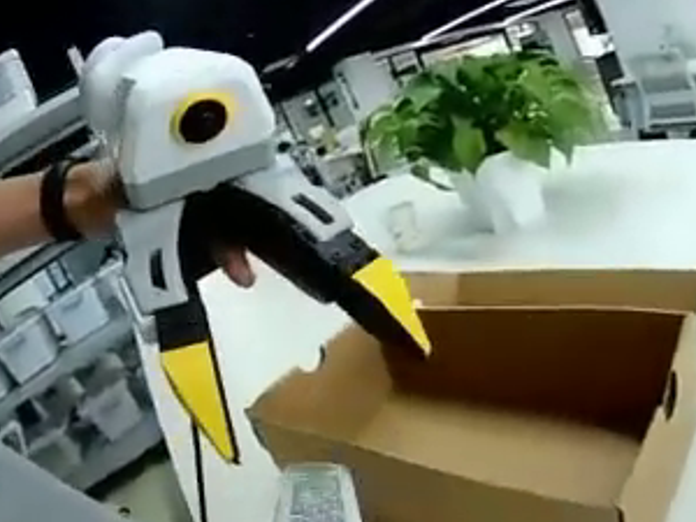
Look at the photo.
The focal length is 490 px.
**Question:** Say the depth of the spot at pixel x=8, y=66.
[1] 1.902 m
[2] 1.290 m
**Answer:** 1

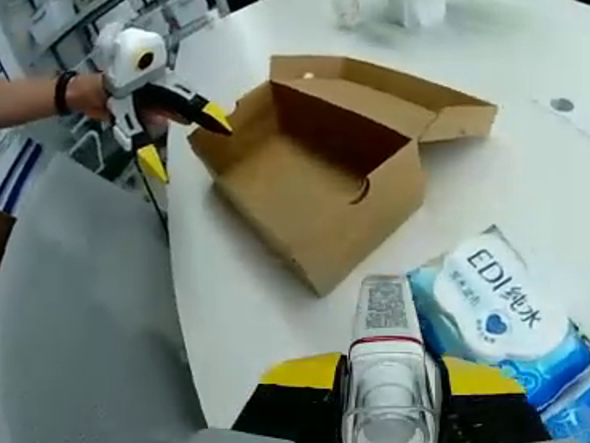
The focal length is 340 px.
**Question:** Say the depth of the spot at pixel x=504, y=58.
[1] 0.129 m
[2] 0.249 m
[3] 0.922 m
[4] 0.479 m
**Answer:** 4

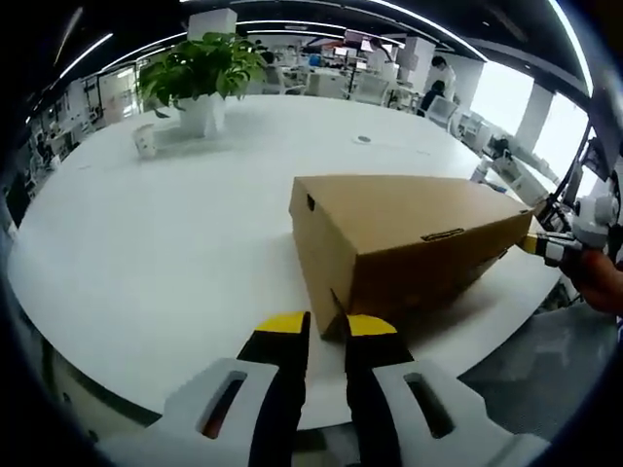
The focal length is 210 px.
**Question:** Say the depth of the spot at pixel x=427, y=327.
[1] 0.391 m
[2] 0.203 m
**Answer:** 2

